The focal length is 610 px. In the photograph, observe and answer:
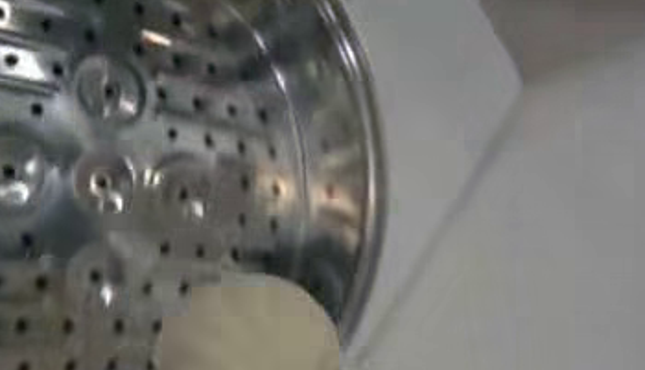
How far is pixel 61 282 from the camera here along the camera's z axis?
0.309 meters

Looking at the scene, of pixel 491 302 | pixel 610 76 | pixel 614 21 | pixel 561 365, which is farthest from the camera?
pixel 614 21

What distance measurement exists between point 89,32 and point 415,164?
1.450ft

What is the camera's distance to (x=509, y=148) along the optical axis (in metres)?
0.776

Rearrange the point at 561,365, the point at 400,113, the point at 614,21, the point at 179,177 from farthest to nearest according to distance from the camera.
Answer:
the point at 614,21 → the point at 400,113 → the point at 561,365 → the point at 179,177

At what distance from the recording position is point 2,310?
289mm

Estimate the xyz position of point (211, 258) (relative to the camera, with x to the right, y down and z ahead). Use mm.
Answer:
(-68, 45, 362)

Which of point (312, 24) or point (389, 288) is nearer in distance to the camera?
point (312, 24)

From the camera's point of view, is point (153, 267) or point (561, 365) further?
point (561, 365)

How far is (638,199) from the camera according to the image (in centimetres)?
60.6

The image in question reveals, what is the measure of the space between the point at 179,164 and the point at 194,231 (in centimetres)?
4.0

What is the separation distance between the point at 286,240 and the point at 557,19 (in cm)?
71.2

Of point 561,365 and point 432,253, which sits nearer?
point 561,365

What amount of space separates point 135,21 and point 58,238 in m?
0.133

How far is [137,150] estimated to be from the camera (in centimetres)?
34.0

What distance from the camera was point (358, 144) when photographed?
372 millimetres

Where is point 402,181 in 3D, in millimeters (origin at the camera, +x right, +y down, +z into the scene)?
(84, -2, 689)

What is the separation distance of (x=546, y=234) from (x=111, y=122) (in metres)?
0.458

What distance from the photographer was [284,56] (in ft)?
1.258

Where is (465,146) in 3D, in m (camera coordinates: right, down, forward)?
(0.164, -0.043, 0.762)

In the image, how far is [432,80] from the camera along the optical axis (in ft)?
2.403

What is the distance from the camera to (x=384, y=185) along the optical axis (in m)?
0.375

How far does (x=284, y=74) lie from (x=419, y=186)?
35.0 centimetres
